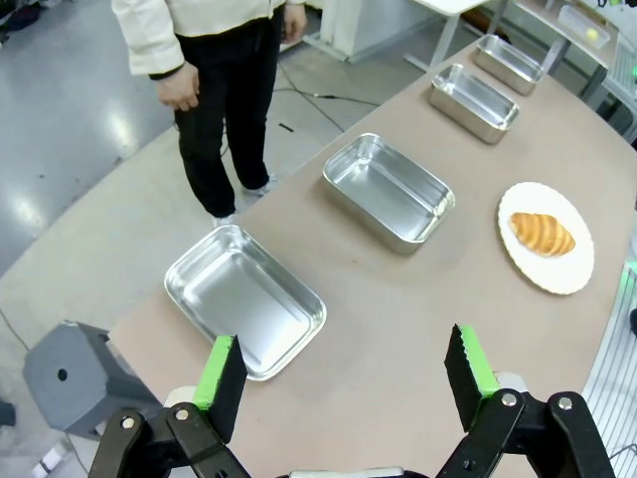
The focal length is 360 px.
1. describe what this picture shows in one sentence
A two-sided robot setup with green-padded grippers faces a beige table holding several metal trays and a croissant on a white plate, with a person in dark pants standing beside it.
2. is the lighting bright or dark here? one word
Bright
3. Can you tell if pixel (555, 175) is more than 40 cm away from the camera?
yes
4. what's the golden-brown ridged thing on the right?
It's a croissant.
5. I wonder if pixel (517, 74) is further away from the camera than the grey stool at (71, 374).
yes
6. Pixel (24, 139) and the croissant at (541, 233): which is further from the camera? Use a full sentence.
Comparing how far pixel (24, 139) and the croissant at (541, 233) are from the camera, the farther is pixel (24, 139).
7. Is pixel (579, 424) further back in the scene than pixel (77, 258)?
no
